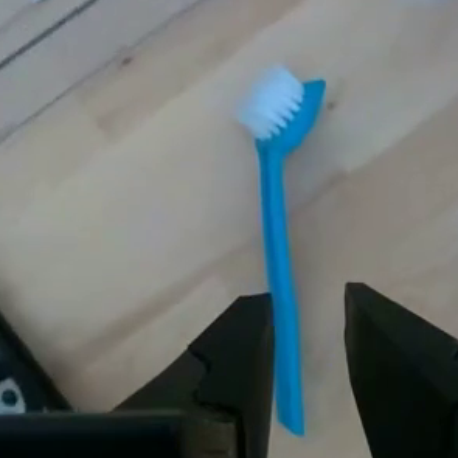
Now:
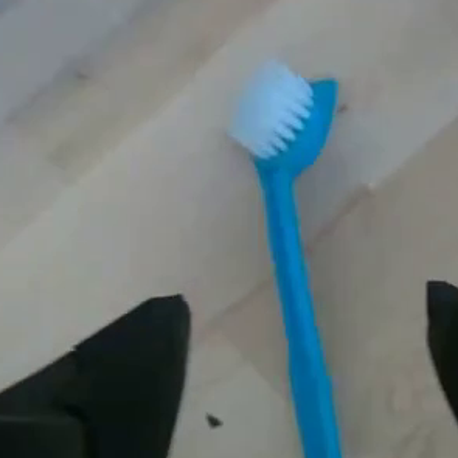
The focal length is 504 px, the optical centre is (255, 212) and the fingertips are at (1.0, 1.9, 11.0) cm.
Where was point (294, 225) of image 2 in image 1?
[280, 196]
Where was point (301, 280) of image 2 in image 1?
[283, 240]
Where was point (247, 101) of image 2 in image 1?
[251, 94]
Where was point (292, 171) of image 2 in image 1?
[283, 152]
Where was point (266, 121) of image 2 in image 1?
[264, 111]
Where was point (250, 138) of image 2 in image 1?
[252, 123]
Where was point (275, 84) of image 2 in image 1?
[273, 83]
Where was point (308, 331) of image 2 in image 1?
[284, 282]
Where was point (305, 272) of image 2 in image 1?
[286, 234]
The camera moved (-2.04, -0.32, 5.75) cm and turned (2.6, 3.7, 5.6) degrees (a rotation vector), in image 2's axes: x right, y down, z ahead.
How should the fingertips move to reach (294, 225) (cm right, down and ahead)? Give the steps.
Match in image 1: (280, 196)
Lens distortion: small
Corrected for the turn = (280, 196) rotated by (-2.6, -3.7, -5.6) degrees = (247, 218)
Parallax in x = 247 - 294 = -47 px
Pixels from centre = 247 - 255 = -8 px
Depth = (focal length * move right - pixels from centre * move ahead) / parallax = (504 * (-2.04) - (-8) * 5.75) / (-47) = (-1028.16 - (-46)) / (-47) = -982.16 / (-47) = 20.9 cm
Right of the camera = (x - centre x) * depth / focal length = (294 - 255) * 20.9 / 504 = 1.6 cm
Down from the camera = (y - centre y) * depth / focal length = (225 - 212) * 20.9 / 504 = 0.5 cm
From the fingertips = (right, down, depth) - fingertips = (1.6, 0.5, 20.9) - (1.0, 1.9, 11.0) = (0.6, -1.4, 9.9) cm
Between the fingers? no
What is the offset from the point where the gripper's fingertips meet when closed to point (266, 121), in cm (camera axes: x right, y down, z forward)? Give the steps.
Match in image 1: (264, 111)
Lens distortion: small
Corrected for the turn = (264, 111) rotated by (-2.6, -3.7, -5.6) degrees = (223, 136)
Parallax in x = 223 - 266 = -43 px
Pixels from centre = 223 - 255 = -32 px
Depth = (focal length * move right - pixels from centre * move ahead) / parallax = (504 * (-2.04) - (-32) * 5.75) / (-43) = (-1028.16 - (-184)) / (-43) = -844.16 / (-43) = 19.6 cm
Right of the camera = (x - centre x) * depth / focal length = (266 - 255) * 19.6 / 504 = 0.4 cm
Down from the camera = (y - centre y) * depth / focal length = (121 - 212) * 19.6 / 504 = -3.5 cm
From the fingertips = (right, down, depth) - fingertips = (0.4, -3.5, 19.6) - (1.0, 1.9, 11.0) = (-0.6, -5.4, 8.6) cm
Between the fingers? no
